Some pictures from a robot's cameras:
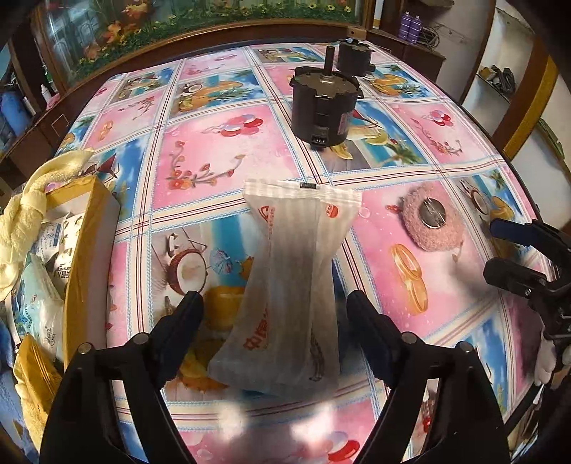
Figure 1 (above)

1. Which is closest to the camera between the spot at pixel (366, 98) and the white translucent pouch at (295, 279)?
The white translucent pouch at (295, 279)
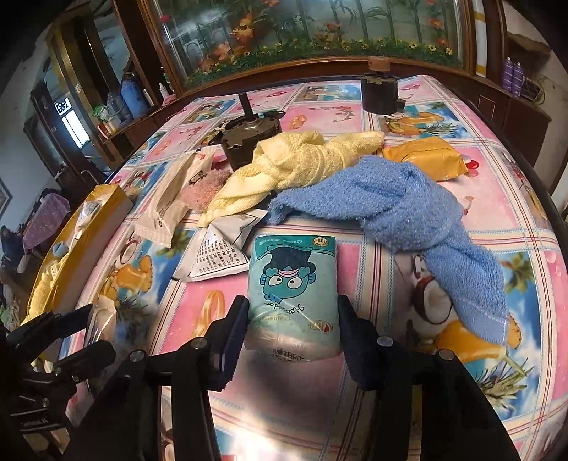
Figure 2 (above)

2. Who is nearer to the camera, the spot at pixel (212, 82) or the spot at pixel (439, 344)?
The spot at pixel (439, 344)
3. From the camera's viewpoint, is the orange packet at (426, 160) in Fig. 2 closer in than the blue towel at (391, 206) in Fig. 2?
No
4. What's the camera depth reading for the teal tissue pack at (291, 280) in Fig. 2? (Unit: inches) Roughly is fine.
5 in
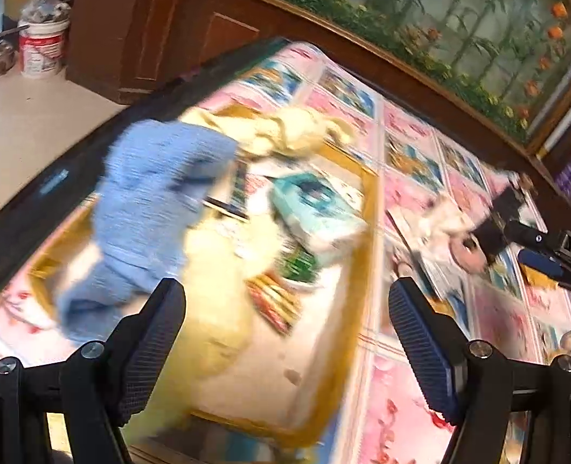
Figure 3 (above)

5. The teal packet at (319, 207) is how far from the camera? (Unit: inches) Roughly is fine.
10 in
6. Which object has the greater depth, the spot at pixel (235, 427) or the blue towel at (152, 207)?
The blue towel at (152, 207)
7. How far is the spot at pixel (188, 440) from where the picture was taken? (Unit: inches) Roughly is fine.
6 in
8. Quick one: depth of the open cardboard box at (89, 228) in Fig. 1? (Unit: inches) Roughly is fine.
5 in
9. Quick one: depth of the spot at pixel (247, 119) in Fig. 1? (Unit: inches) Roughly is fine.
9 in
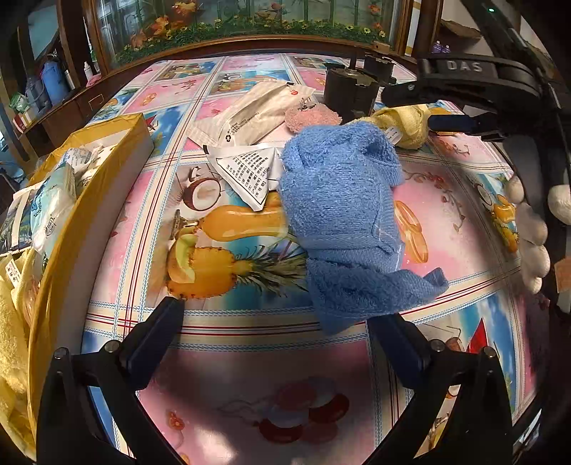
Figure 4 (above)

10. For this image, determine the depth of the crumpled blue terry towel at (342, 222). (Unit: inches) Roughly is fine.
4 in
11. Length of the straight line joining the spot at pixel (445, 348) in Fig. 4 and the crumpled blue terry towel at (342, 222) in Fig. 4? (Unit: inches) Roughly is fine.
3 in
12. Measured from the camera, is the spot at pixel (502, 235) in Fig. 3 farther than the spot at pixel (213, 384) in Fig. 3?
Yes
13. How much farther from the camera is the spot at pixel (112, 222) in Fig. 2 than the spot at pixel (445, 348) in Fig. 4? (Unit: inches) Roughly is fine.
7 in
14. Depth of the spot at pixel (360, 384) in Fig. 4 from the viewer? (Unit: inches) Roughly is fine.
3 in
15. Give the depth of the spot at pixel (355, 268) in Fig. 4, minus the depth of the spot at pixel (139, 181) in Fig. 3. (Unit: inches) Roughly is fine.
-3 in
